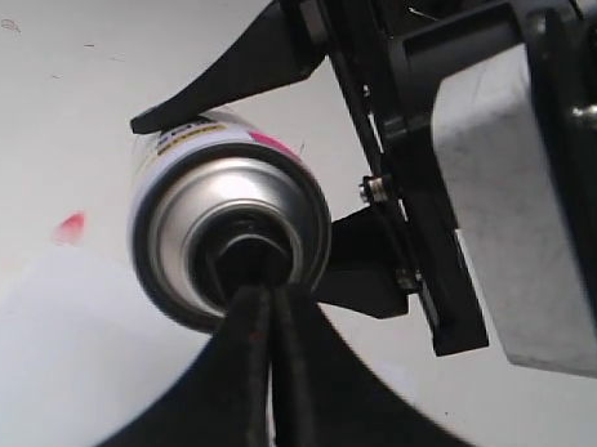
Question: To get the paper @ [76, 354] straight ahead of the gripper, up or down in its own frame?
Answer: down

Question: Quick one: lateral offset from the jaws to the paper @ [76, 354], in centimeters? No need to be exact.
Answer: left by 10

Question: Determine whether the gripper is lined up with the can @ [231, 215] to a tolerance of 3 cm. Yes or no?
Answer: yes

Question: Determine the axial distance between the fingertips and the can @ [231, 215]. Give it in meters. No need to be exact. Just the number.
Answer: 0.05

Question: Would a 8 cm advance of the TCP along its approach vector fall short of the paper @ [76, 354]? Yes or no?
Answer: yes

